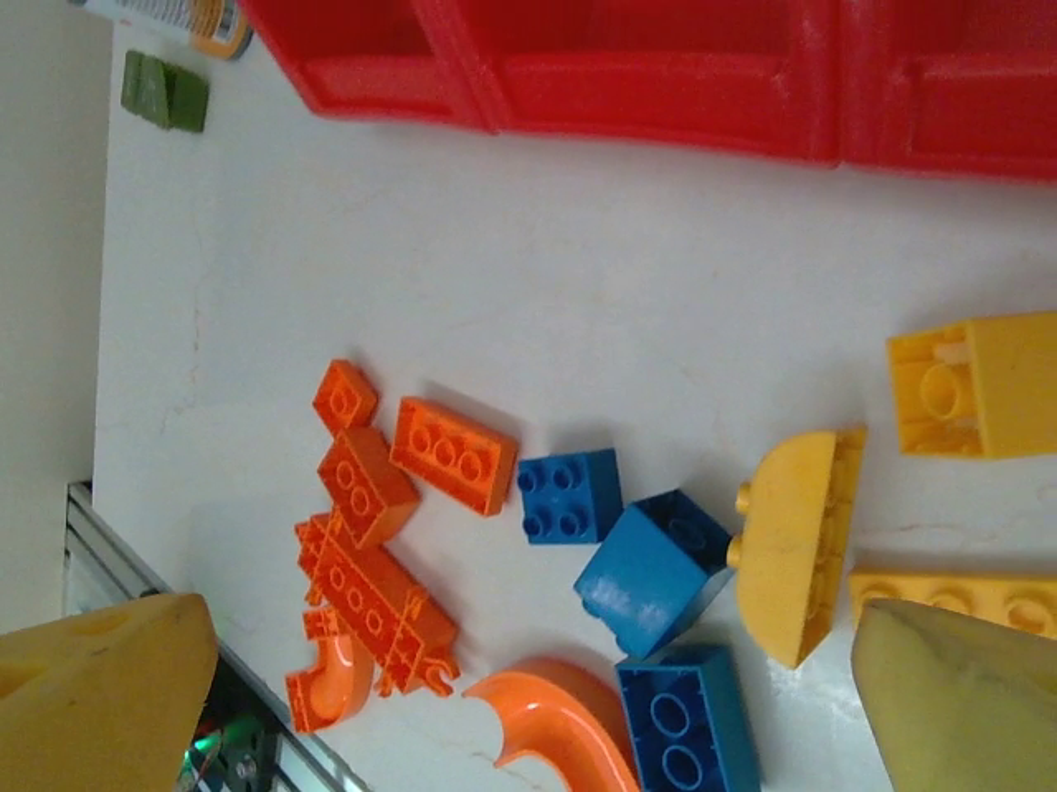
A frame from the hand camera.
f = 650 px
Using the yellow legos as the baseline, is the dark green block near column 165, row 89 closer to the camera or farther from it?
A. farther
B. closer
A.
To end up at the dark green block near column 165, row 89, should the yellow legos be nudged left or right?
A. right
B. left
B.
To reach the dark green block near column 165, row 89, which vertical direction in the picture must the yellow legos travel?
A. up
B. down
A.
